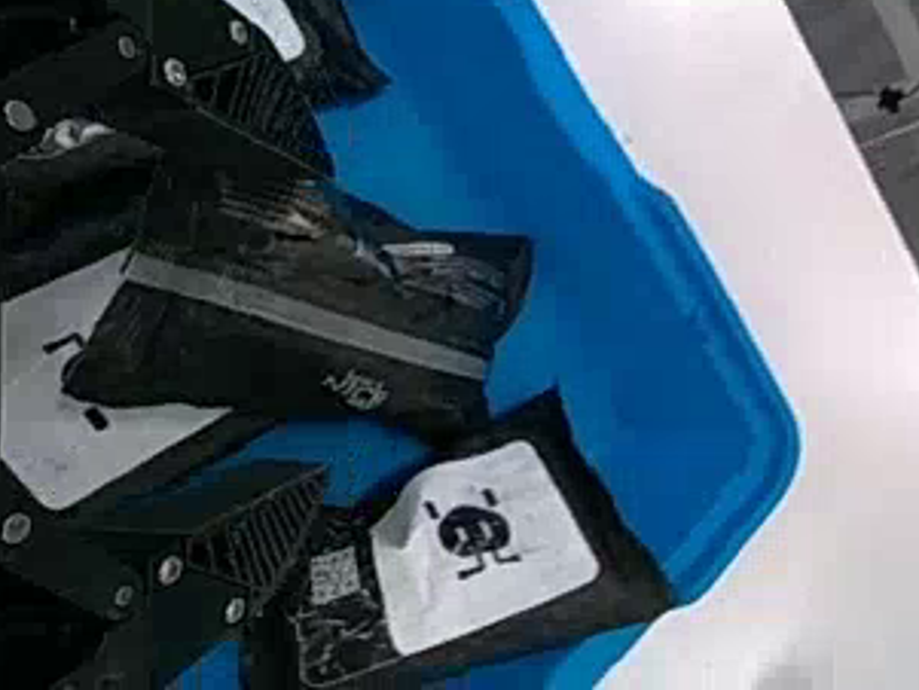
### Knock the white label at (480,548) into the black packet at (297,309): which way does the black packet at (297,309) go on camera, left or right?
left

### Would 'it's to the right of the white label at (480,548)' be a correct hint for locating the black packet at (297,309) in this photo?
no

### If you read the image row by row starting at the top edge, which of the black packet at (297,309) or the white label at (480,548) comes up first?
the black packet

